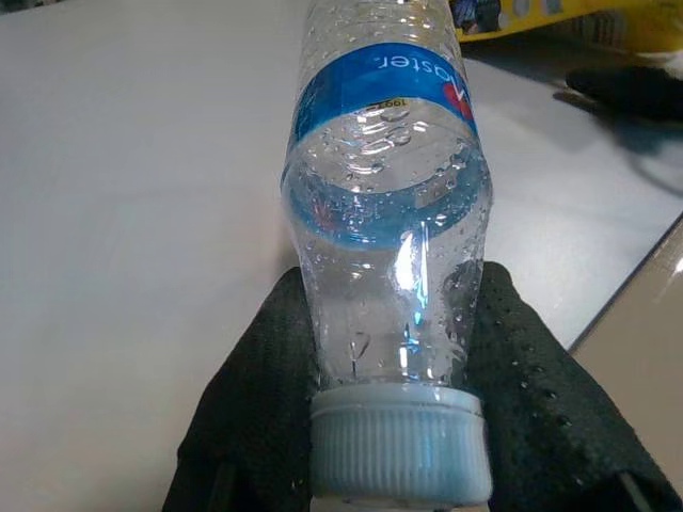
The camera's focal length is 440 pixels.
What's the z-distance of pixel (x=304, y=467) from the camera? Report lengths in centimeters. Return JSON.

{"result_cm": 6.3}

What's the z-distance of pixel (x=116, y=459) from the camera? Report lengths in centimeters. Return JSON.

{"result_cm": 12.6}

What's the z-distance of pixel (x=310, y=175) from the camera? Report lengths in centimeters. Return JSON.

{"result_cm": 8.9}

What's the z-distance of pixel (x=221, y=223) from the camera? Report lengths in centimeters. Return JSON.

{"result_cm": 19.6}

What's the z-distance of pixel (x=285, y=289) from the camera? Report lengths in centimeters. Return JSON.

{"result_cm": 8.5}

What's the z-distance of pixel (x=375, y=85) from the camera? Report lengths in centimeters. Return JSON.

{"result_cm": 9.1}

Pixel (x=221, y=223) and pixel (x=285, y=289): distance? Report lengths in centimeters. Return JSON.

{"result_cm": 12.2}

